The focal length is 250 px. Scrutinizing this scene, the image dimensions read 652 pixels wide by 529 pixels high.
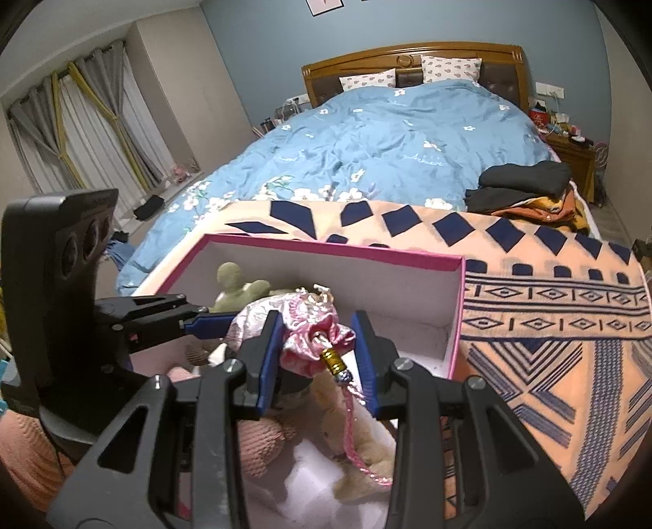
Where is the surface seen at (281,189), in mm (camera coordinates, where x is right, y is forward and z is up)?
(-99, 711, 194)

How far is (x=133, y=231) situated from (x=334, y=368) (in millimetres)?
2241

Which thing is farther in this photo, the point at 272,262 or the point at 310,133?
the point at 310,133

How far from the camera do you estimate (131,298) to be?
0.144 meters

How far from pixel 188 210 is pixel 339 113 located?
3.503 feet

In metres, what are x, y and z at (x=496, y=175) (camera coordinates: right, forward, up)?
(0.443, 0.475, 0.195)

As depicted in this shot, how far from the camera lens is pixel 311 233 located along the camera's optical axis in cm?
40.7

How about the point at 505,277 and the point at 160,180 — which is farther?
the point at 160,180

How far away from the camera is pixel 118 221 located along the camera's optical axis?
187.5 cm

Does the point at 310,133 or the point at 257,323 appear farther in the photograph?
the point at 310,133

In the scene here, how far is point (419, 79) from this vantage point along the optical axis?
1.296 meters

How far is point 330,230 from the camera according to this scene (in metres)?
0.390

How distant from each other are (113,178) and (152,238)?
5.343 ft

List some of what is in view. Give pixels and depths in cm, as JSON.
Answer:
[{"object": "pink box", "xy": [326, 247], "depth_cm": 20.7}]

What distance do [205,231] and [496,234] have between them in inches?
22.86

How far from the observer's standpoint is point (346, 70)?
60.77 inches

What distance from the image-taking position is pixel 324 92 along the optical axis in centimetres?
177.4

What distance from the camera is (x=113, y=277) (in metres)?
1.582
